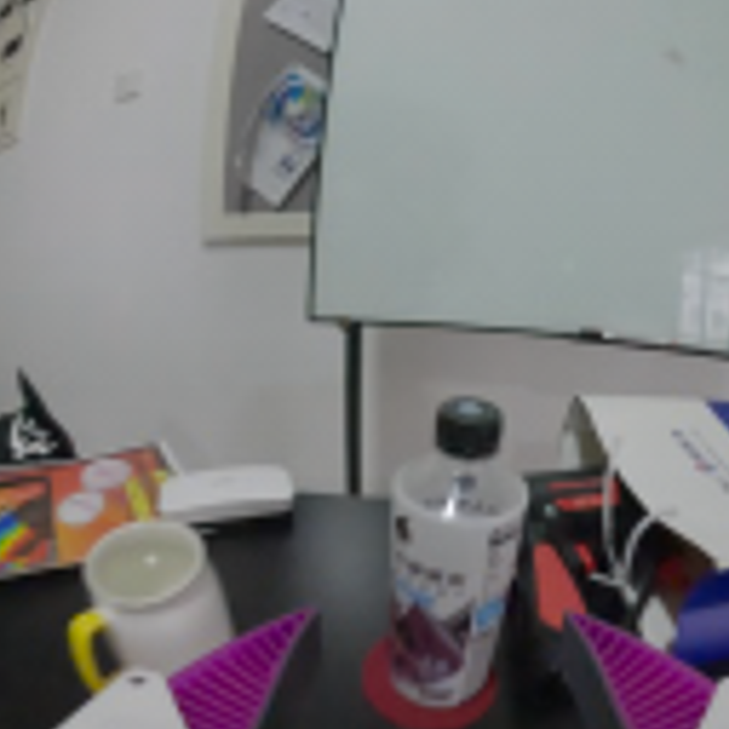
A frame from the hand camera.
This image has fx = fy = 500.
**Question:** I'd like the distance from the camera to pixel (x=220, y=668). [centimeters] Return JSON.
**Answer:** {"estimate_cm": 10.7}

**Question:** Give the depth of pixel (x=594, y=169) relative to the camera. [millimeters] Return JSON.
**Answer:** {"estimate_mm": 646}

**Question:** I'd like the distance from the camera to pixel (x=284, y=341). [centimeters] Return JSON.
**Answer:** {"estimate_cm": 122.7}

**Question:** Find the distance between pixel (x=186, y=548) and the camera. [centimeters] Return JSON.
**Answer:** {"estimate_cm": 28.8}

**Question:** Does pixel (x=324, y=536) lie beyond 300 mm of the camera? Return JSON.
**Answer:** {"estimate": true}

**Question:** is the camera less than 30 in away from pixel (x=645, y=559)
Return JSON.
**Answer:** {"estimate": true}

